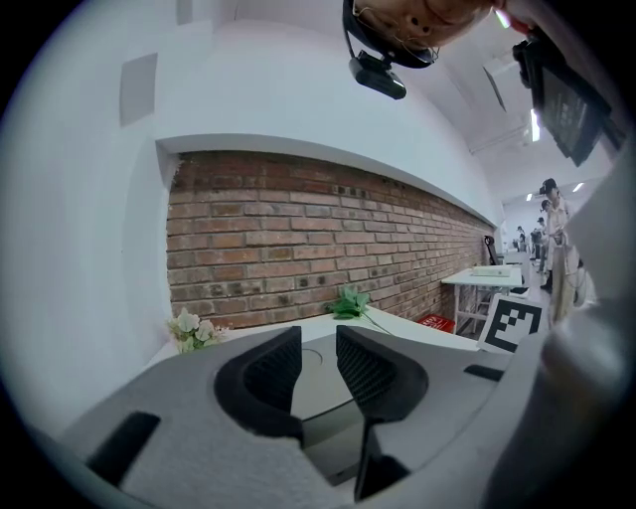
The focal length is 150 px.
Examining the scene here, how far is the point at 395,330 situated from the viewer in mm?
406

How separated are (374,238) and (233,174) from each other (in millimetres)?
706

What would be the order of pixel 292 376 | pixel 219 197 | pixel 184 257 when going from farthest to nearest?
pixel 219 197 → pixel 184 257 → pixel 292 376

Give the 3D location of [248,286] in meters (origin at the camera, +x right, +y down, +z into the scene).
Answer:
(-0.250, 0.121, 0.501)

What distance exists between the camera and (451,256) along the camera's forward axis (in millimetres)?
1124

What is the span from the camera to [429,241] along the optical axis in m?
0.96

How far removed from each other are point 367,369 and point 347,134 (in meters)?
0.75

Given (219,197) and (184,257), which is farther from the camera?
(219,197)

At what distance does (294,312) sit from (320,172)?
62.5cm

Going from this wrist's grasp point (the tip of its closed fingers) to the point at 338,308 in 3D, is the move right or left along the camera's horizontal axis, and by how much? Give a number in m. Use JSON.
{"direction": "right", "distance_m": 0.068}

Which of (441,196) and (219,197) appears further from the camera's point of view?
(441,196)

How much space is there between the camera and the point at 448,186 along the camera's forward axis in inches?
36.85

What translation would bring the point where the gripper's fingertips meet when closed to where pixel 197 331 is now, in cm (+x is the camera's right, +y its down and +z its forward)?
(-34.6, 16.5, 21.0)

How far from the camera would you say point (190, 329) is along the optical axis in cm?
30.8

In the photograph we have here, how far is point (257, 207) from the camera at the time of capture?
0.53 m

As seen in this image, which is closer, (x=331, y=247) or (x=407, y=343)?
(x=407, y=343)

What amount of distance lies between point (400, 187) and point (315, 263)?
781mm

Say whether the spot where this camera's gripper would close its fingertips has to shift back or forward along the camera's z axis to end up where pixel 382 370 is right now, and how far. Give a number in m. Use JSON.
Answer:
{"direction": "back", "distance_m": 0.052}

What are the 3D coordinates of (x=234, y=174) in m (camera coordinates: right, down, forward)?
(-0.332, -0.310, 0.502)

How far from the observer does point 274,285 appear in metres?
0.54

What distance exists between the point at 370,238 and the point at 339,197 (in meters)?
0.25

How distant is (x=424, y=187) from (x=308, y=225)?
877 mm

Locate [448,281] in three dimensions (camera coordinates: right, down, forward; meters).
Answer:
(1.032, 0.228, 0.959)

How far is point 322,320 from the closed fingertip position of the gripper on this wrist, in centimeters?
48.2

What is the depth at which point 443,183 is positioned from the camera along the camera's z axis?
0.89 meters

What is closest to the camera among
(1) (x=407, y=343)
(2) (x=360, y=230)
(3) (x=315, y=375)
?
(1) (x=407, y=343)

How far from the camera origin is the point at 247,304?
1.620ft
